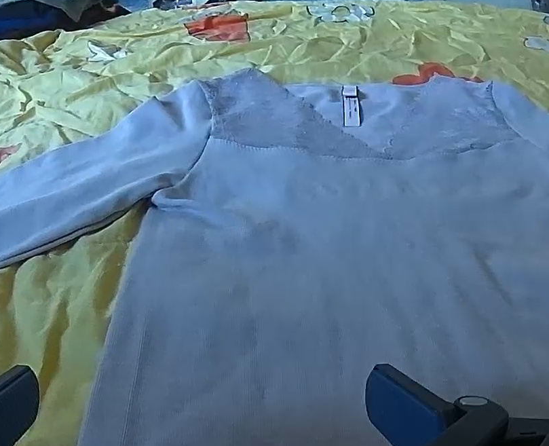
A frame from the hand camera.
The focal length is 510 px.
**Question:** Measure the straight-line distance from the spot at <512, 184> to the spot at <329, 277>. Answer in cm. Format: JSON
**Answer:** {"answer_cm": 15.9}

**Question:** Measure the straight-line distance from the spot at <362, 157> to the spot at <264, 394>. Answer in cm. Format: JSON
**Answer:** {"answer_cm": 20.3}

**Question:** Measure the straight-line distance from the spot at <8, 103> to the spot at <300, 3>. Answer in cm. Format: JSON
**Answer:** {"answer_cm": 47.5}

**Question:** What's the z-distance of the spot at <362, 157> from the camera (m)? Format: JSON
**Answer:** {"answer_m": 0.355}

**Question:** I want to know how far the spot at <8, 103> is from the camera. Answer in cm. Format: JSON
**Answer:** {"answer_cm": 48.5}

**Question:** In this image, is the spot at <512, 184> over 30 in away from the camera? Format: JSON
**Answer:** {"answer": false}

